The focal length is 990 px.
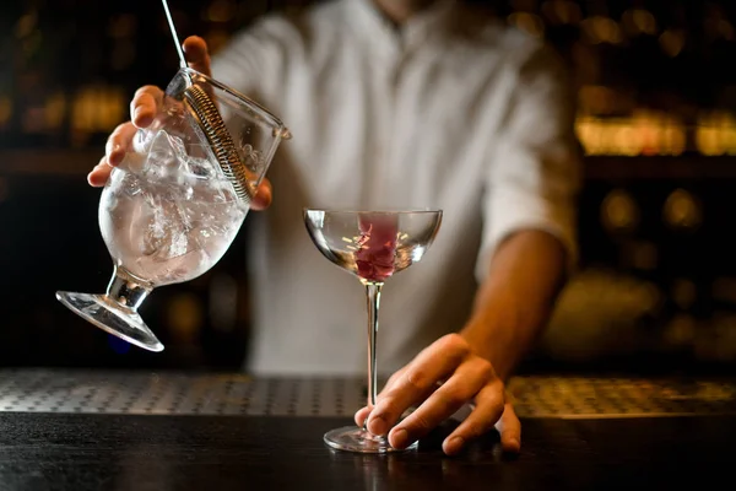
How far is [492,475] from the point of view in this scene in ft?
2.84

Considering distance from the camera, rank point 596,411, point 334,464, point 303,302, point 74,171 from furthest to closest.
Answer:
1. point 74,171
2. point 303,302
3. point 596,411
4. point 334,464

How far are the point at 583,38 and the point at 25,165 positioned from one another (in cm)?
161

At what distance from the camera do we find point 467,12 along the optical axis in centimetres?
210

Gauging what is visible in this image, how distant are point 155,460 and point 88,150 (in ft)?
6.18

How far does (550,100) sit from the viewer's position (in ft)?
6.41

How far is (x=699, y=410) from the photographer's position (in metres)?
1.18

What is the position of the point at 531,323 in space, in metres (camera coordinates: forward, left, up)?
(1.34, -0.22, -0.11)

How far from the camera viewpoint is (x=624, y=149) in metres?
2.85

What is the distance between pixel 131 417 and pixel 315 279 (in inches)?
36.7

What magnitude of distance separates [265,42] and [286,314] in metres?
0.57

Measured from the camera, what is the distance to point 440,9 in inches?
80.9

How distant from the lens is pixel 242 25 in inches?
110

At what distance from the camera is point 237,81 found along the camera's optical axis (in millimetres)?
2020

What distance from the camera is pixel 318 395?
4.12 ft

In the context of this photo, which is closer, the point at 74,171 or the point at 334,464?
the point at 334,464

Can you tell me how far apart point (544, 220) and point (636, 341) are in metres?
1.38

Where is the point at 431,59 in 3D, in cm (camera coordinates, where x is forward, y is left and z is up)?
(204, -13, 38)

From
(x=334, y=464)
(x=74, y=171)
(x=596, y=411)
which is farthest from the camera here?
(x=74, y=171)

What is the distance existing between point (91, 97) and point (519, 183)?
60.4 inches

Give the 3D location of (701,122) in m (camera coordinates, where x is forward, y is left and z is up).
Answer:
(2.90, -0.98, 0.36)

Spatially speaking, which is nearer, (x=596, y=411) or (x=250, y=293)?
(x=596, y=411)

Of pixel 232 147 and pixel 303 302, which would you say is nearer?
pixel 232 147
